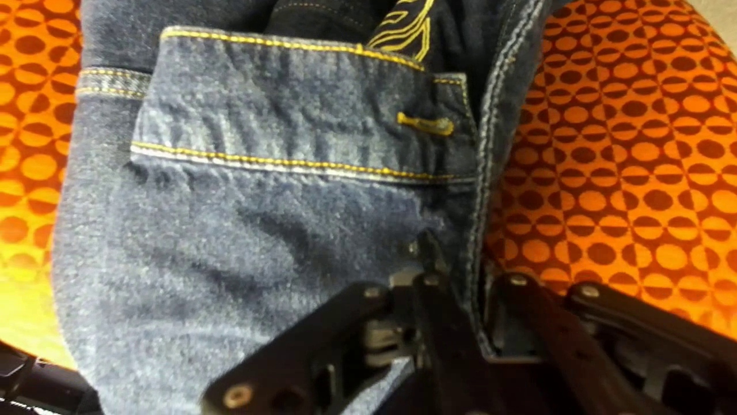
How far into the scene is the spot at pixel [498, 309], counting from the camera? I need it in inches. Close to 5.0 inches.
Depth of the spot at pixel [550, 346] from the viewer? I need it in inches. 3.6 inches.
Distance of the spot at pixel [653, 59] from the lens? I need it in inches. Roughly 9.8 inches.
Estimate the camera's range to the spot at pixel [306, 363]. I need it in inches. About 3.6 inches.
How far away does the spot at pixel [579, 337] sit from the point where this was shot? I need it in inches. The spot at pixel [579, 337] sits about 3.7 inches away.
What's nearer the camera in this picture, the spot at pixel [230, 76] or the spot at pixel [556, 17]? It looks like the spot at pixel [230, 76] is nearer.
